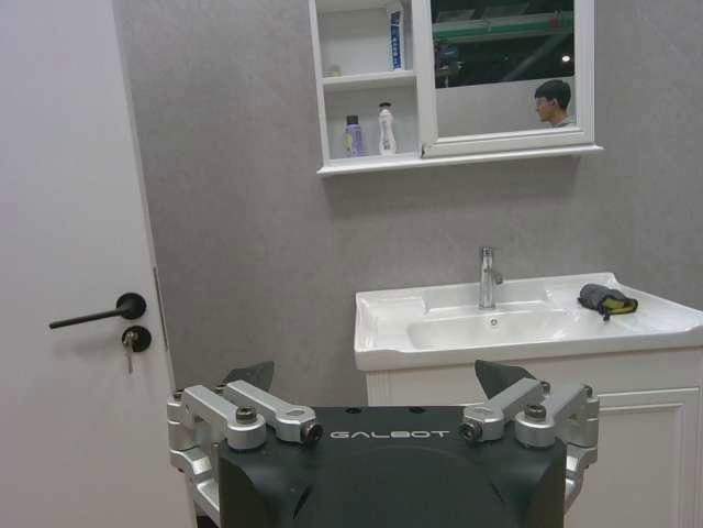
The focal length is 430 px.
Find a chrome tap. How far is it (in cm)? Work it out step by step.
Pixel: (491, 277)
Edges: (489, 309), (492, 248)
Span in the image = sqrt((492 - 489)^2 + (309 - 248)^2) = 61 px
Physical span ≈ 18.7 cm
Depth = focal length * physical span / span in the image = 430 * 18.7 / 61 = 131.8 cm
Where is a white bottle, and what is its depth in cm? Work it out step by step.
Pixel: (387, 140)
Edges: (387, 102), (387, 154)
Span in the image = 154 - 102 = 52 px
Physical span ≈ 14.7 cm
Depth = focal length * physical span / span in the image = 430 * 14.7 / 52 = 121.6 cm
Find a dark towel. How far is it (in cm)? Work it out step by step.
Pixel: (609, 301)
Edges: (582, 289), (626, 313)
Span in the image = sqrt((626 - 582)^2 + (313 - 289)^2) = 50 px
Physical span ≈ 13.1 cm
Depth = focal length * physical span / span in the image = 430 * 13.1 / 50 = 112.7 cm
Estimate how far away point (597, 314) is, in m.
1.162
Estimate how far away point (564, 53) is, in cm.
117.3
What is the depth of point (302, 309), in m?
1.391
